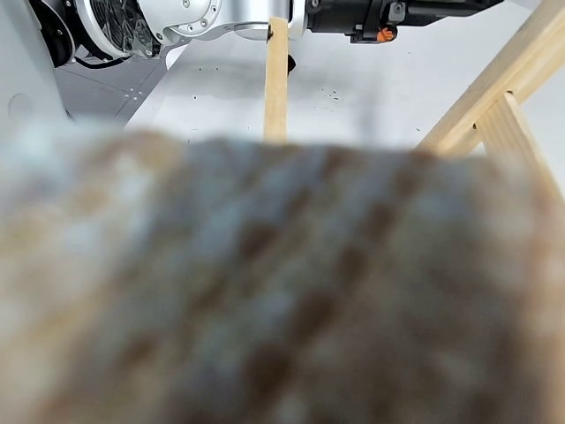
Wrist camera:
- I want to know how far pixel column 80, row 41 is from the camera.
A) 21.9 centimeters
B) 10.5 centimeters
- A
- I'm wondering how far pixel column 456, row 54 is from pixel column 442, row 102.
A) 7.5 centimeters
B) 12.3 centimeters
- B
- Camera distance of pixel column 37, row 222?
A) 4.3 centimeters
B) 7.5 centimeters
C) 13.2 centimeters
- B
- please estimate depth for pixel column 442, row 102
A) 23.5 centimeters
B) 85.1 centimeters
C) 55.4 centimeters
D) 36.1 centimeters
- D
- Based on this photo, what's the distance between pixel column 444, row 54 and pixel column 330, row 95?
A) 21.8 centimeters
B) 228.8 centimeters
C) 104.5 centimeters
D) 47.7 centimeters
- A
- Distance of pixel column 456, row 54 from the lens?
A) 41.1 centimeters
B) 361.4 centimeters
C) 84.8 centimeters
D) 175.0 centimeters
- A
